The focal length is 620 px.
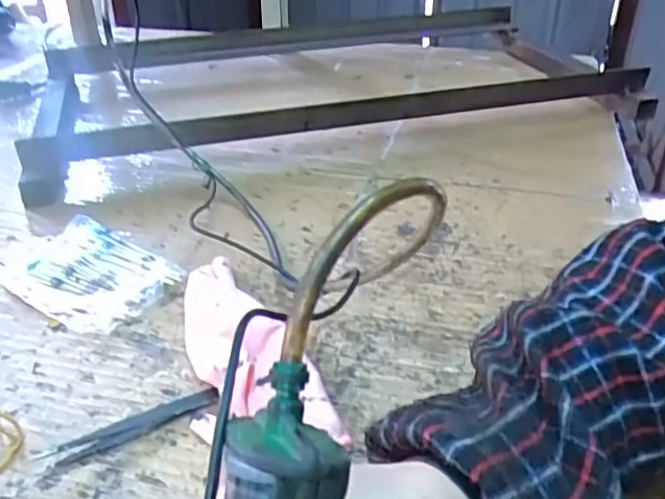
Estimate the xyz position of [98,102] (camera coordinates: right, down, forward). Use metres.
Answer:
(-0.302, -0.189, 0.800)

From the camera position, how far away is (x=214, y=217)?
52.3 centimetres

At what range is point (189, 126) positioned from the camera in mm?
580

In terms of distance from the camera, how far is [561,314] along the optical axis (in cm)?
26.8

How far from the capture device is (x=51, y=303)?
1.362 ft

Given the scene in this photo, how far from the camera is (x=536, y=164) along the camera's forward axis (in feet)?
2.010

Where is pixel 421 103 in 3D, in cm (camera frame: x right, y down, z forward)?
(9.2, -15.1, 64.6)

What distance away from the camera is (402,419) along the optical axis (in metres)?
0.233

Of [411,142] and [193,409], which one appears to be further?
[411,142]

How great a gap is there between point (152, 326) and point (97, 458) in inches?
4.11

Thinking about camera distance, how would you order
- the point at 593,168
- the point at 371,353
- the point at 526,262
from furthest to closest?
the point at 593,168 > the point at 526,262 > the point at 371,353

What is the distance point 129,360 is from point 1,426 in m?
0.076

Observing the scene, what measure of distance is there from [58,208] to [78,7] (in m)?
0.488

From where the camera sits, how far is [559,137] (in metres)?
0.683

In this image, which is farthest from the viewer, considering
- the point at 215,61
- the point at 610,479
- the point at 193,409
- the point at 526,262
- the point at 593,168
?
the point at 215,61

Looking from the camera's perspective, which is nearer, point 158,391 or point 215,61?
point 158,391

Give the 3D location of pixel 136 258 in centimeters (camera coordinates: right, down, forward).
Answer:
(-14.3, 0.6, 45.1)

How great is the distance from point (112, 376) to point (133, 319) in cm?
5.0

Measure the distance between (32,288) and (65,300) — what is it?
26 mm

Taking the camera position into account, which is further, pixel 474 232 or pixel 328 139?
pixel 328 139

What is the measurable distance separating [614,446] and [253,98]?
2.281ft

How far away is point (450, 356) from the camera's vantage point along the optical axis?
0.379m

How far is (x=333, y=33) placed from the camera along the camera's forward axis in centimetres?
92.2
